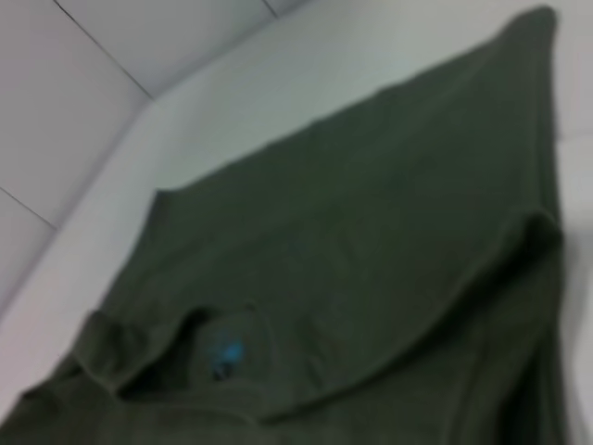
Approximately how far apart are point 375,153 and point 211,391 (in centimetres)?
23.9

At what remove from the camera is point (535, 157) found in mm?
364

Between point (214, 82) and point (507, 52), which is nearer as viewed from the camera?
point (507, 52)

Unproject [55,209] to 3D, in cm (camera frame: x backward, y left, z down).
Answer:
(-103.4, 45.0, -3.0)

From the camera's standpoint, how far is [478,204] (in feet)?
1.197

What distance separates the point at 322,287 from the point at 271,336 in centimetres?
5.1

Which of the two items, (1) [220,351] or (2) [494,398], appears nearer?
(2) [494,398]

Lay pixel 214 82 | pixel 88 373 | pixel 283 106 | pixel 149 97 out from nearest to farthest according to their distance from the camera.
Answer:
1. pixel 88 373
2. pixel 283 106
3. pixel 214 82
4. pixel 149 97

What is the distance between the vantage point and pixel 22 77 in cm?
102.8

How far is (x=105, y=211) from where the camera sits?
2.978ft

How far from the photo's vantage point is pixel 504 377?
0.885 ft

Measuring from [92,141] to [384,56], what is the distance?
715 millimetres

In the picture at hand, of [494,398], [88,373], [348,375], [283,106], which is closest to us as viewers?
[494,398]

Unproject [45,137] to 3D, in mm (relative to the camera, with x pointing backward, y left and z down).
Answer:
(-1045, 471, -162)

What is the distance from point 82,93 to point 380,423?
40.03 inches

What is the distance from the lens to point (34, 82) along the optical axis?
1046mm

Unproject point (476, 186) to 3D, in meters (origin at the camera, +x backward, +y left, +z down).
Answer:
(-0.378, -0.117, -0.026)

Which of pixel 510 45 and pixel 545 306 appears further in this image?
pixel 510 45

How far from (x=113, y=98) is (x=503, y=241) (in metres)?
1.026

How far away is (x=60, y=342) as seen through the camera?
0.671 m

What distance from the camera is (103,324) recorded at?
606 millimetres

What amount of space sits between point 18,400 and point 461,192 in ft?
1.646

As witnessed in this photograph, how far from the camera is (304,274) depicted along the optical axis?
436mm
